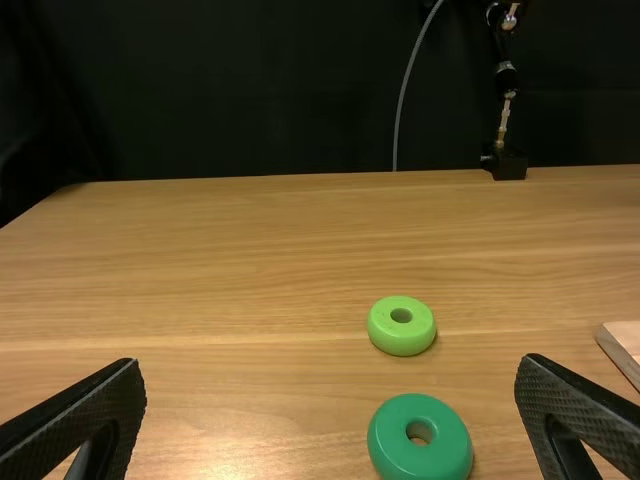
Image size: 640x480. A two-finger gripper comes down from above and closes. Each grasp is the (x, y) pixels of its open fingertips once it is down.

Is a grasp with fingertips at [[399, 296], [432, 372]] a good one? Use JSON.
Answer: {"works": true}

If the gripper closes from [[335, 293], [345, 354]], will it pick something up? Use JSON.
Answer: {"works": false, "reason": "misses"}

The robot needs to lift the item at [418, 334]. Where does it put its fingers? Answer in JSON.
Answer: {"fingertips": [[354, 325], [448, 337]]}

